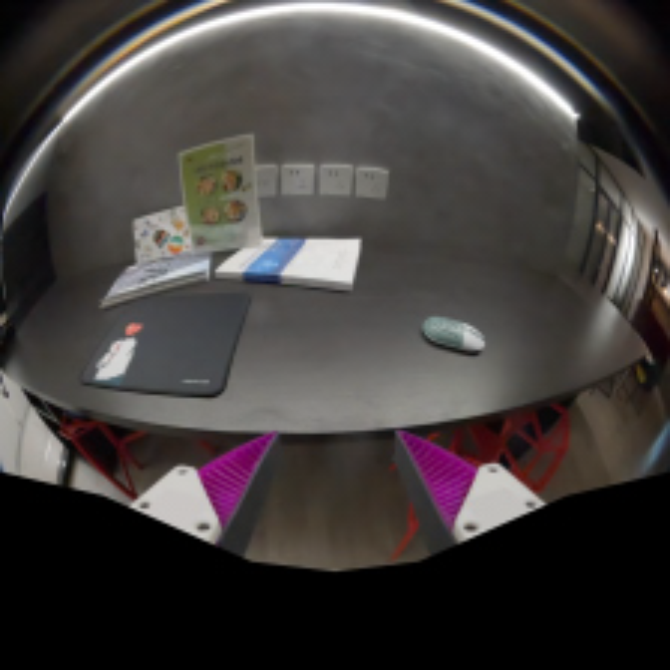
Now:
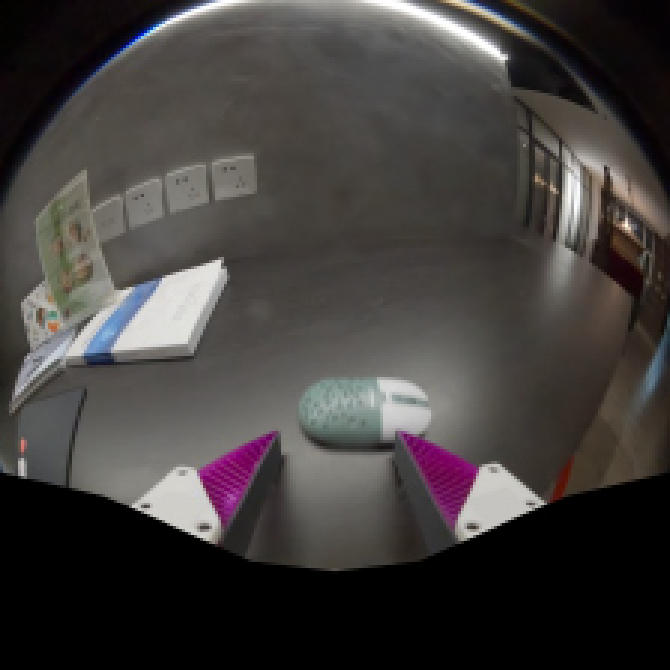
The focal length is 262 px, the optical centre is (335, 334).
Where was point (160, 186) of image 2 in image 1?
[313, 171]
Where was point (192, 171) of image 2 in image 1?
[341, 169]
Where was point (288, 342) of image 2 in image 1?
[409, 299]
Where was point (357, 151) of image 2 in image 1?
[458, 185]
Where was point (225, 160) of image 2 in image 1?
[367, 168]
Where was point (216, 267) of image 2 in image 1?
[355, 243]
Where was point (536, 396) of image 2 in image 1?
[542, 361]
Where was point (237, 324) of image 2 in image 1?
[374, 282]
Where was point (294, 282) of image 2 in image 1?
[406, 267]
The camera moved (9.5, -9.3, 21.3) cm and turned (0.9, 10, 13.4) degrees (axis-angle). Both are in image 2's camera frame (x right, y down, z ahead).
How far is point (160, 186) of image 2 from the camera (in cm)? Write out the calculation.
Match in image 1: (313, 171)
Lens distortion: too large to triangulate
Depth by eye: about 36.7 cm
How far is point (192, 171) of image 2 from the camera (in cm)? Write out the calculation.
Match in image 1: (341, 169)
Lens distortion: too large to triangulate
Depth by eye: about 38.0 cm
